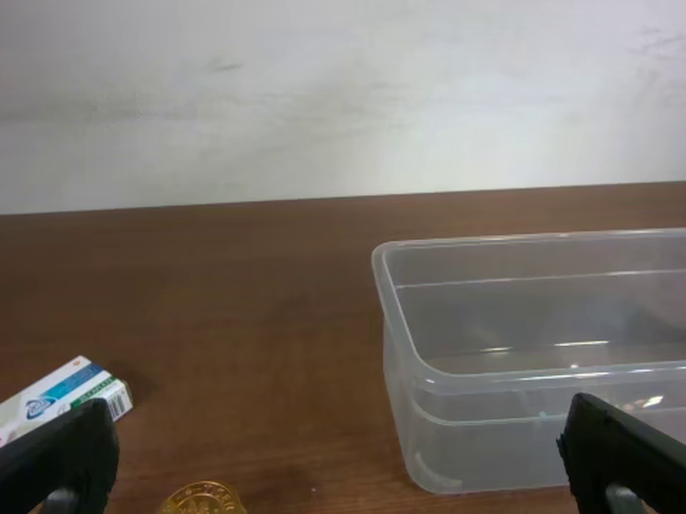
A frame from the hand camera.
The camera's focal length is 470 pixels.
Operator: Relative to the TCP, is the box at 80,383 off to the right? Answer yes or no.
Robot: No.
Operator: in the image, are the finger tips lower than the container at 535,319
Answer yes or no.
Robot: Yes.
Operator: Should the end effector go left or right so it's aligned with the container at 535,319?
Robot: Right.
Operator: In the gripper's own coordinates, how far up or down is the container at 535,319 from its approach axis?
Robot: Down: 122 millimetres.
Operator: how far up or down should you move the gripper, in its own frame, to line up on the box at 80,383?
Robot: Down: 134 millimetres.
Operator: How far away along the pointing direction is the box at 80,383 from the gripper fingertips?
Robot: 163 millimetres.
